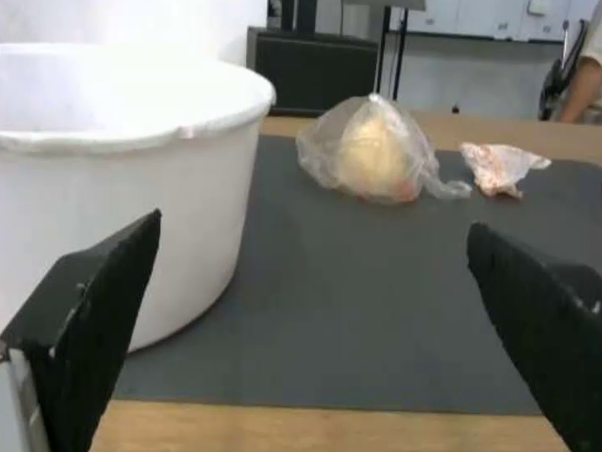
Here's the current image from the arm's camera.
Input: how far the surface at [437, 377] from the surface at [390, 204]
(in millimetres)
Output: 181 millimetres.
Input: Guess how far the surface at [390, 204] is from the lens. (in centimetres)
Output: 38.2 centimetres.
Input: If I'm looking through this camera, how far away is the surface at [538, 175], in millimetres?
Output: 506 millimetres.
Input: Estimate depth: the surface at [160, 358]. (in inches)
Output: 8.1 inches.
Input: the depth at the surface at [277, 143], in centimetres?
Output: 51.0 centimetres.
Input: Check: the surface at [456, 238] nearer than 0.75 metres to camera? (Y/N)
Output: Y.
